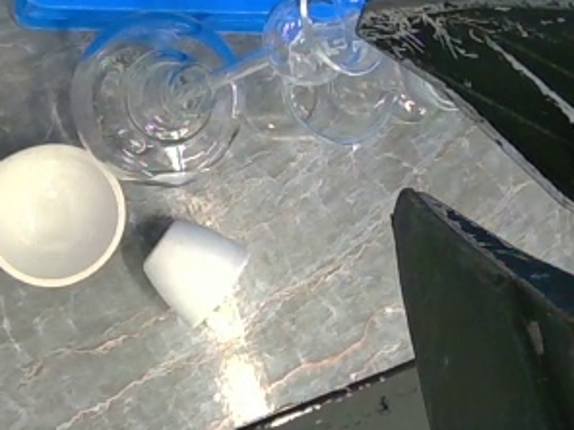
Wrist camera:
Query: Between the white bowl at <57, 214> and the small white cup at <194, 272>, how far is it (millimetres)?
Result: 68 mm
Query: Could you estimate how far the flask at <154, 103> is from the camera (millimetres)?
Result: 319 mm
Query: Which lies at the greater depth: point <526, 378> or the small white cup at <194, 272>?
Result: the small white cup at <194, 272>
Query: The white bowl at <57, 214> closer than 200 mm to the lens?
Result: no
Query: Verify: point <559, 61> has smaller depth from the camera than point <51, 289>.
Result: yes
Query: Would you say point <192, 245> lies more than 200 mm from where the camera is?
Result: yes
